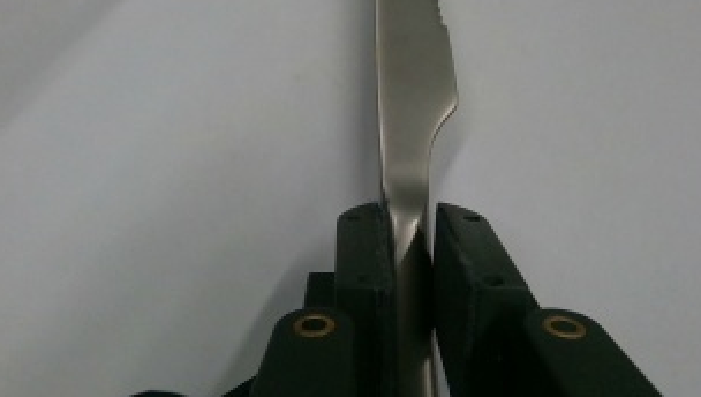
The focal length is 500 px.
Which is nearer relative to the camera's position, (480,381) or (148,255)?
(480,381)

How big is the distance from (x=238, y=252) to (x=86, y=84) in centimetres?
7.1

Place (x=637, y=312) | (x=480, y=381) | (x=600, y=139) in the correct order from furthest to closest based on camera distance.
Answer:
(x=600, y=139) > (x=637, y=312) > (x=480, y=381)

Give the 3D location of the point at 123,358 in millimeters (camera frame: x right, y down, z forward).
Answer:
(-50, 35, 110)

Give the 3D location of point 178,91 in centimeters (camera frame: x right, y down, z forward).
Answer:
(-4.9, -3.0, 14.5)

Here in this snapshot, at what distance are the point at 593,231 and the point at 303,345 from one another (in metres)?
0.09

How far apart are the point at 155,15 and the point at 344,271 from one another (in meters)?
0.12

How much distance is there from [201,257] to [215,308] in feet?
0.04

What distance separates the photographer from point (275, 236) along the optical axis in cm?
12.4

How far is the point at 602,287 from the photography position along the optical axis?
0.384 feet

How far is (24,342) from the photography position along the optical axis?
0.367 feet

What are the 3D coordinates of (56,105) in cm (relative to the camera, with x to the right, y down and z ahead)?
(-8.2, -2.6, 14.3)

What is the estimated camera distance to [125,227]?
0.12 m

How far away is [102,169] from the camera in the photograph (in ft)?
0.44

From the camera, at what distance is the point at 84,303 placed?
116 mm

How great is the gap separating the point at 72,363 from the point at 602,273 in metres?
0.12

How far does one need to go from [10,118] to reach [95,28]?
3.7 cm

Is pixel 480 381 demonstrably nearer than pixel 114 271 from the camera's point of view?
Yes

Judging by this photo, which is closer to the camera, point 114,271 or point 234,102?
point 114,271

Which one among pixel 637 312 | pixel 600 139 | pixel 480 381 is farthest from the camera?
pixel 600 139

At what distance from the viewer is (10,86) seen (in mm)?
146

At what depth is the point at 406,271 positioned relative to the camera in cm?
9.0

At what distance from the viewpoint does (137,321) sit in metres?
0.11
